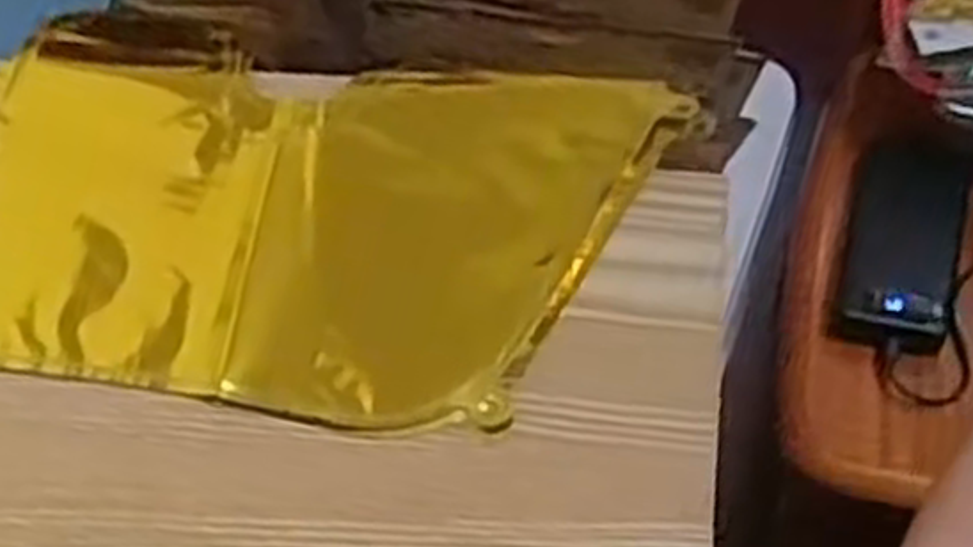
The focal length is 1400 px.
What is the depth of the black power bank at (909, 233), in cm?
91.5
